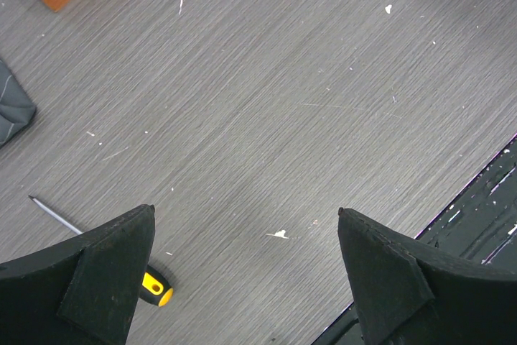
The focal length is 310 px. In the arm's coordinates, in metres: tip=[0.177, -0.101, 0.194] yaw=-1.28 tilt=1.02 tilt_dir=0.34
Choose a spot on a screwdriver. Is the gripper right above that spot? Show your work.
Screwdriver: at (156, 289)
Spot straight below the gripper: (262, 216)
Offset right in the picture ≈ -0.105 m
Offset up in the picture ≈ -0.071 m
Picture right, in the arm's axes = (cos(yaw), sin(yaw)) = (cos(-1.28), sin(-1.28)) = (0.287, -0.958)
Picture up, in the arm's axes = (-sin(yaw), cos(yaw)) = (0.958, 0.287)
Move = offset right * picture right + offset up * picture up = -0.105 * (0.287, -0.958) + (-0.071) * (0.958, 0.287) = (-0.098, 0.080) m
Goal = tip + move = (0.177, -0.101) + (-0.098, 0.080) = (0.079, -0.021) m
Length of the move = sqrt((-0.098)^2 + 0.080^2) = 0.127 m
Lined up (within 0.02 m)? 0.127 >= 0.02, so no
